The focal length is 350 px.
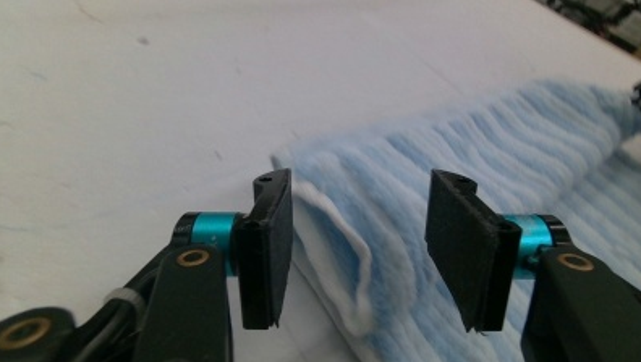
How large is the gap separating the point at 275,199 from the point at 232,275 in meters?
0.020

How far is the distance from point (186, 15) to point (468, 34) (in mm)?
260

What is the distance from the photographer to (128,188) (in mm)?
142

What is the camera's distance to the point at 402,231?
5.04 inches

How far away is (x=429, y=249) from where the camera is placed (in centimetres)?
10.9

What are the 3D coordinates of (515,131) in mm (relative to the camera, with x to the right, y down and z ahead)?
(128, -32, 227)

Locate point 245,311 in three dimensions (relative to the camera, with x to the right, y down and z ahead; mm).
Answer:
(-16, 28, 75)

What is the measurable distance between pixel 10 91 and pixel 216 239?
6.08 inches

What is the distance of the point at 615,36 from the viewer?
2629 millimetres

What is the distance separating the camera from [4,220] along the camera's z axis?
0.122 meters

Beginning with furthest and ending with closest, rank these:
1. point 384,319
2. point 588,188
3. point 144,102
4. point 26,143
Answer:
point 588,188 → point 144,102 → point 26,143 → point 384,319

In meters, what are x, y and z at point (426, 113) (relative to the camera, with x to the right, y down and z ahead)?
(0.069, -0.044, 0.227)

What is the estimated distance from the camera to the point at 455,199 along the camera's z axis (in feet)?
0.289

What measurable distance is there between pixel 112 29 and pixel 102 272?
6.28 inches

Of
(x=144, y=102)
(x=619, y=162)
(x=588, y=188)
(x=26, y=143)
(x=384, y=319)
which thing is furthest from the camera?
(x=619, y=162)

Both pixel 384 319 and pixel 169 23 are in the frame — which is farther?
pixel 169 23

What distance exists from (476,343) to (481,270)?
0.054 meters

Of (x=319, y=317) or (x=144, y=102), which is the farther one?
(x=144, y=102)

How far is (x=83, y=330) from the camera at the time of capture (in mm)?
55

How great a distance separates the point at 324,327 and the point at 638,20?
11.751ft

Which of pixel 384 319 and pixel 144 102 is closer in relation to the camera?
pixel 384 319

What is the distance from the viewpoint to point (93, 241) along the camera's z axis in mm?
125

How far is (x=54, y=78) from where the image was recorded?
0.565 ft
